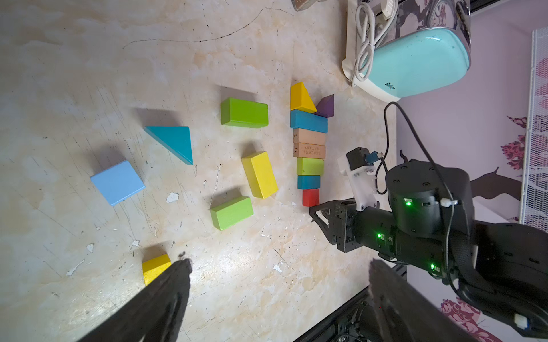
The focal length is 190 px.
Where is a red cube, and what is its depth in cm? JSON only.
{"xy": [311, 194], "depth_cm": 35.9}
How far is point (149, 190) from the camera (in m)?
0.21
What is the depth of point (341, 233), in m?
0.29
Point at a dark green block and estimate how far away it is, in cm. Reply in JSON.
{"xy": [242, 113], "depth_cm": 25.4}
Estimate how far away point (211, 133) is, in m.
0.26
